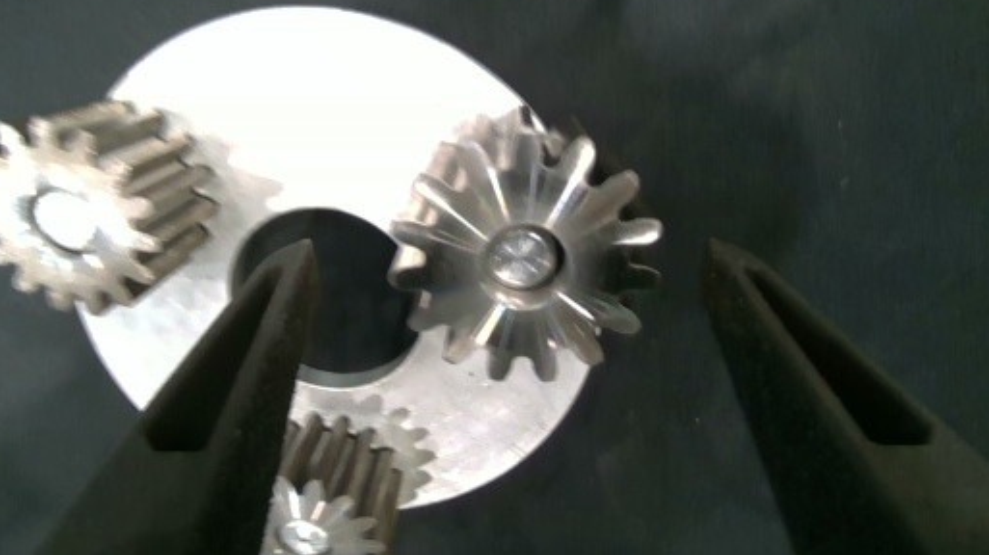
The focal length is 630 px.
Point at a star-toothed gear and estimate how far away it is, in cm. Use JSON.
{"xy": [91, 216], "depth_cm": 12.4}
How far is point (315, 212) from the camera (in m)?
0.151
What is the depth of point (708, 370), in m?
0.163
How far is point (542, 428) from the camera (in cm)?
16.8
